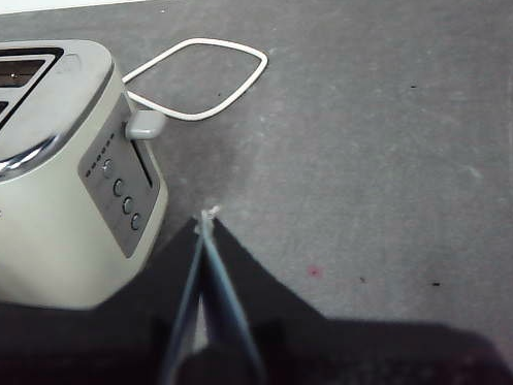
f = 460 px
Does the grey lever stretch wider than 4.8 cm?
no

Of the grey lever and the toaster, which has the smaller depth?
the toaster

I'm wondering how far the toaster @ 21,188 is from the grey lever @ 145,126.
about 10.1 cm

